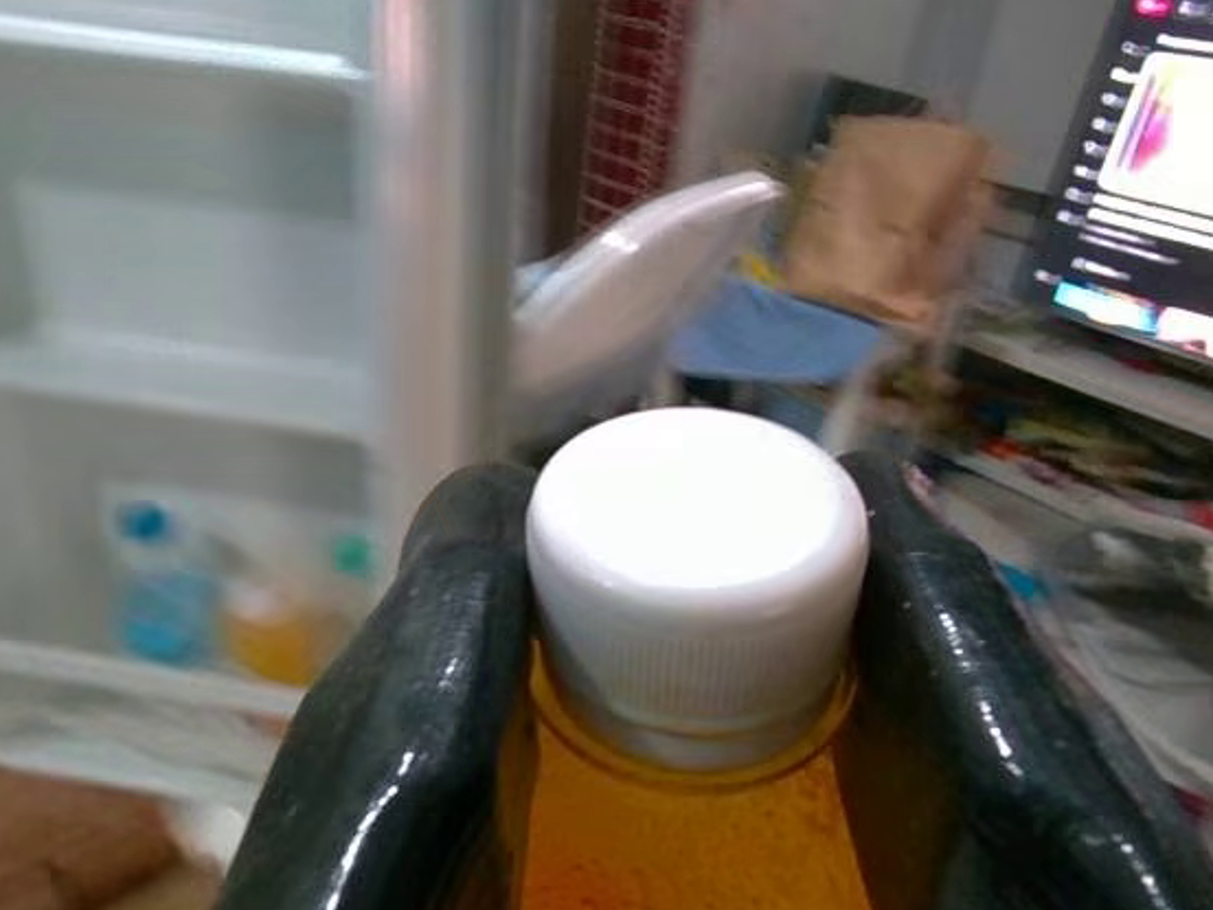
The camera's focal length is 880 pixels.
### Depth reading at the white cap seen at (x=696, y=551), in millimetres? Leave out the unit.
68

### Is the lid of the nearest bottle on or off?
On, covering the top

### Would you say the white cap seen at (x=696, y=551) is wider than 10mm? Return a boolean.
true

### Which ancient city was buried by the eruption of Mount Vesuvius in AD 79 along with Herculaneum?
Pompeii was buried along with Herculaneum when Vesuvius erupted in AD 79.

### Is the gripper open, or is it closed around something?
The gripper is closed around a bottle with its fingers on either side.

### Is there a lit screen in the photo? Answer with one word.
Yes

